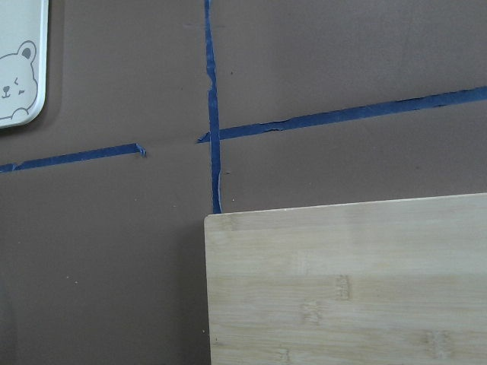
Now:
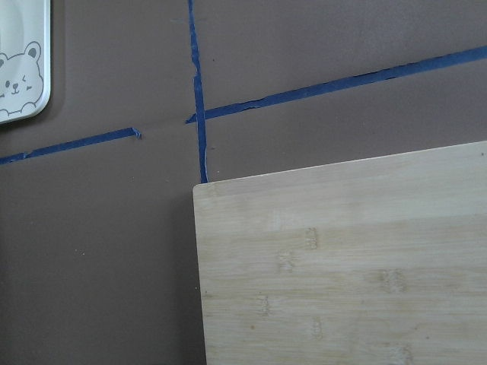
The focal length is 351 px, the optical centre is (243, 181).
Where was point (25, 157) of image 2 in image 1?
[14, 168]
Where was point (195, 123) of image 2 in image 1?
[209, 143]
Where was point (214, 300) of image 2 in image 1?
[225, 350]
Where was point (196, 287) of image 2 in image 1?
[204, 331]
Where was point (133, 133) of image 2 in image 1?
[137, 150]
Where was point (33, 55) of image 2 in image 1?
[28, 56]
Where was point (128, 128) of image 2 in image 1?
[132, 144]
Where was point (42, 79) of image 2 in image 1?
[36, 83]
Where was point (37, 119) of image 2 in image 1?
[29, 127]
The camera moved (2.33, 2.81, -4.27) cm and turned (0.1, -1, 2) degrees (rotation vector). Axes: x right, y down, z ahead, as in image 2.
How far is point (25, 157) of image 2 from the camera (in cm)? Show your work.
Same point in image 1: (14, 168)
Lens distortion: small
Without the rotation = (14, 168) rotated by (-0.1, 1, -2) degrees = (22, 177)
Parallax in y = 177 − 157 = 20 px
Pixels from centre = 177 − 181 = -4 px
Depth = (focal length × move down − pixels from centre × move ahead) ÷ parallax = (351 × 2.81 − (-4) × (-4.27)) ÷ 20 = (986.31 − 17.08) ÷ 20 = 969.23 ÷ 20 = 48.5 cm
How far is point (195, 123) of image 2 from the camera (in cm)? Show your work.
Same point in image 1: (209, 143)
Lens distortion: small
Without the rotation = (209, 143) rotated by (-0.1, 1, -2) degrees = (214, 145)
Parallax in y = 145 − 123 = 22 px
Pixels from centre = 145 − 181 = -36 px
Depth = (focal length × move down − pixels from centre × move ahead) ÷ parallax = (351 × 2.81 − (-36) × (-4.27)) ÷ 22 = (986.31 − 153.72) ÷ 22 = 832.59 ÷ 22 = 37.8 cm
